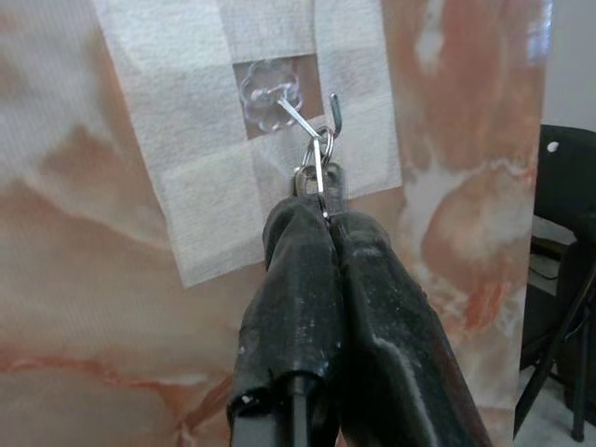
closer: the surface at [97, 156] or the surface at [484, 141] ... the surface at [97, 156]
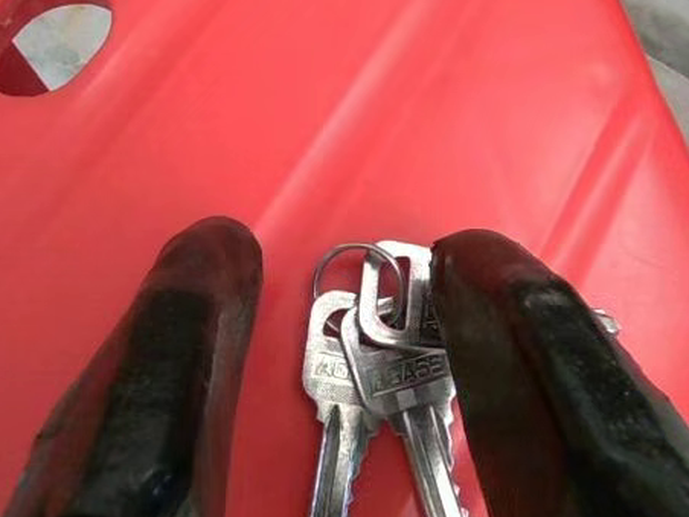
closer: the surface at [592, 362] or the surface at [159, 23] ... the surface at [592, 362]
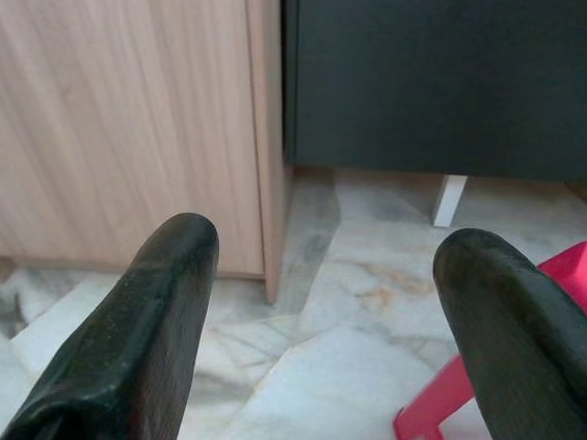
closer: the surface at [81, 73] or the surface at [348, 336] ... the surface at [81, 73]
